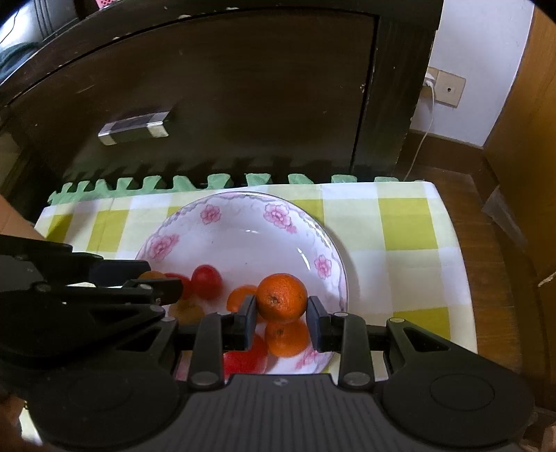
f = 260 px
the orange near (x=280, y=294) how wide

Around 2.8 centimetres

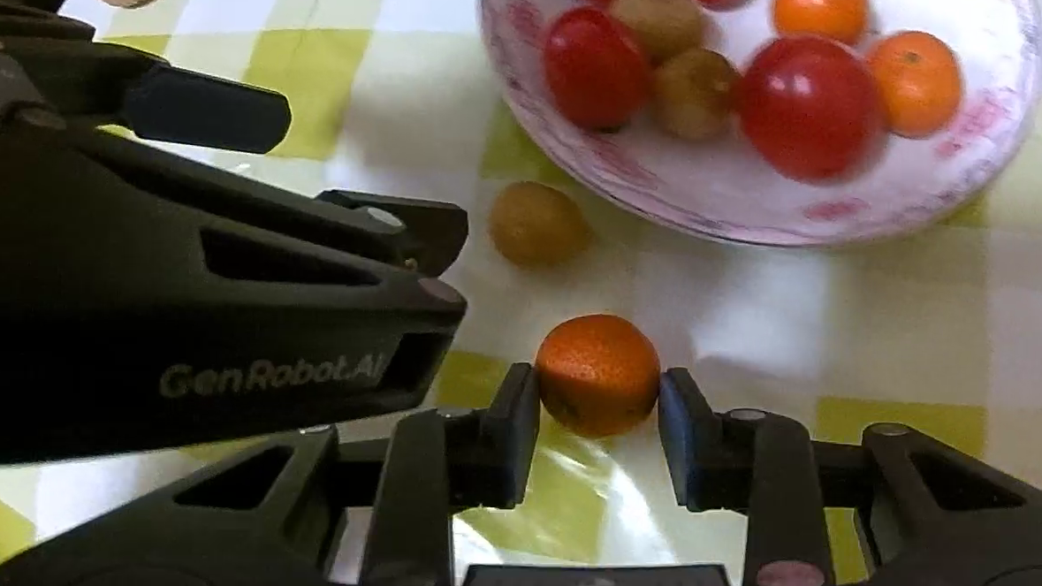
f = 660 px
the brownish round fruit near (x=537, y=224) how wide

Around 2.7 centimetres

